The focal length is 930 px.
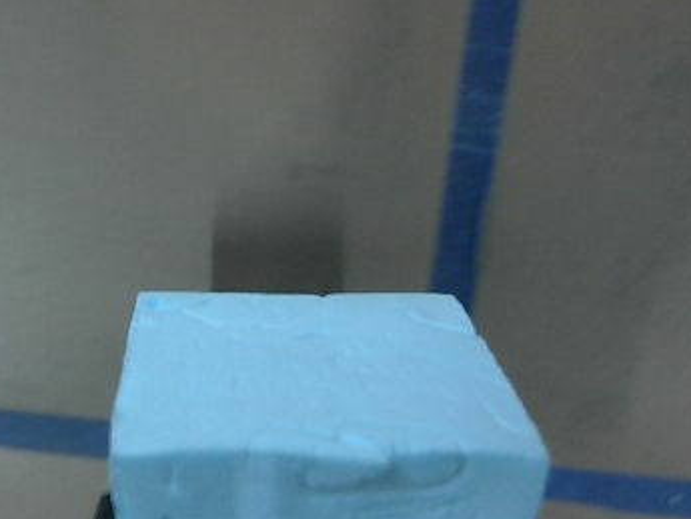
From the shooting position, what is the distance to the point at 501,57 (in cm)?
19.1

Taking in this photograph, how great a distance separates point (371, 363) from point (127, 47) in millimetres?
83

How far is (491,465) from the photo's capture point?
0.13m

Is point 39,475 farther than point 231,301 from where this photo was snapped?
Yes

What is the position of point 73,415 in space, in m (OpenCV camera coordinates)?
(-0.062, 0.036, 0.210)

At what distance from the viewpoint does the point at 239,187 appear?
0.642 feet

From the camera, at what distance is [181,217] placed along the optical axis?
0.646 feet

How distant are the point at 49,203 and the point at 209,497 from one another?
0.297 feet

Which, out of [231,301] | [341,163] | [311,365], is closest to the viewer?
[311,365]

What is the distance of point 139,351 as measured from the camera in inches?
6.04

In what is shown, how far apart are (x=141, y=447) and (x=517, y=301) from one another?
10.6 cm

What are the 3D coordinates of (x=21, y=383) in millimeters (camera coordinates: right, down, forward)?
(-73, 28, 206)

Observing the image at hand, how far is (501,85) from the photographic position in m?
0.19

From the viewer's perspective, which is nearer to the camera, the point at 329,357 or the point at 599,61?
the point at 329,357

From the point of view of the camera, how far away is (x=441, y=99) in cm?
19.3

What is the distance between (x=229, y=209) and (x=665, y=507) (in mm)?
122

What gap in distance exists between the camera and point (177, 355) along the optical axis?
152 mm

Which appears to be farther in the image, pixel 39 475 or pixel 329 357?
pixel 39 475

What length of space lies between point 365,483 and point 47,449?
0.357 ft

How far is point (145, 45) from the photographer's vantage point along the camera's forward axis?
7.29 inches

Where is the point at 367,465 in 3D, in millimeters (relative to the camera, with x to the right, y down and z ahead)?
(3, 28, 130)

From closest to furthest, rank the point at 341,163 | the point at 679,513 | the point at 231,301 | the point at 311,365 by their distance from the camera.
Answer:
the point at 311,365 < the point at 231,301 < the point at 341,163 < the point at 679,513

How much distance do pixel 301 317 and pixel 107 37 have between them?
0.230 feet
